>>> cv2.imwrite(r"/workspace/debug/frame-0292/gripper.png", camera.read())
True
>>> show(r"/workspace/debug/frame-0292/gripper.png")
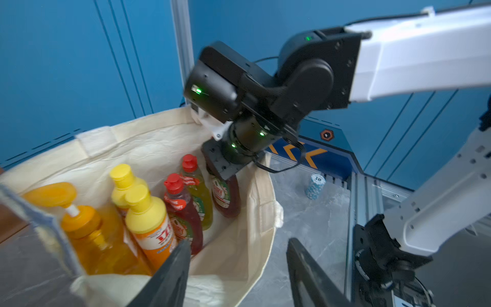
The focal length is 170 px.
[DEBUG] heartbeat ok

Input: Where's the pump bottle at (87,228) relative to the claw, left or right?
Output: Left
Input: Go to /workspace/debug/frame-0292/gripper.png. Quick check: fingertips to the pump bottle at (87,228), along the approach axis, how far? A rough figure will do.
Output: 9 cm
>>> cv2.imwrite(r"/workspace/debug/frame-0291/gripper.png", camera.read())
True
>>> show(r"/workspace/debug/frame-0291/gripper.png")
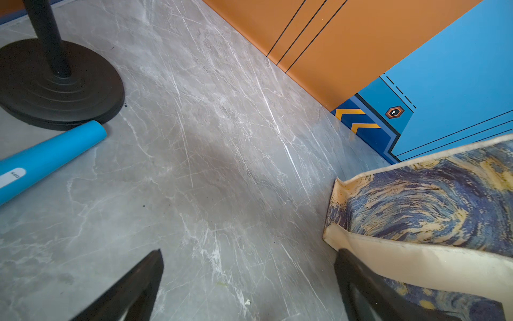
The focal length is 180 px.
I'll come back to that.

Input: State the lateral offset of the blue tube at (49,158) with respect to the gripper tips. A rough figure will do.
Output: 19 cm to the left
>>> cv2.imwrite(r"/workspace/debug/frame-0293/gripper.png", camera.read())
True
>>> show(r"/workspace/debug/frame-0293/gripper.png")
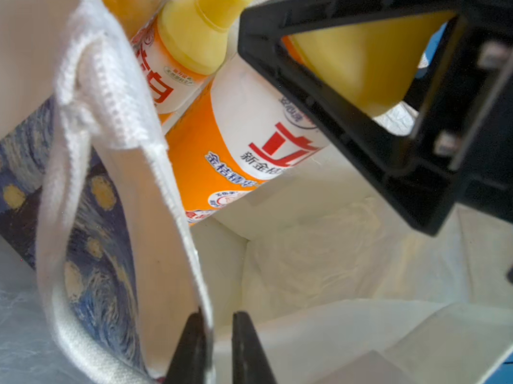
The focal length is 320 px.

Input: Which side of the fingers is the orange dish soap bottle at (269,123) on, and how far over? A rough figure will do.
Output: 2 cm to the right
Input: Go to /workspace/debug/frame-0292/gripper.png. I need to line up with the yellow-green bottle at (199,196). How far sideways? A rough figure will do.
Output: 9 cm to the left
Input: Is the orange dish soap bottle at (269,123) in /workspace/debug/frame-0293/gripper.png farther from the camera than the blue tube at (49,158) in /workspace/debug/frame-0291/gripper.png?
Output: Nope
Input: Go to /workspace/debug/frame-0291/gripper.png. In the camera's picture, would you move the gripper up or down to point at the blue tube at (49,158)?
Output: Up
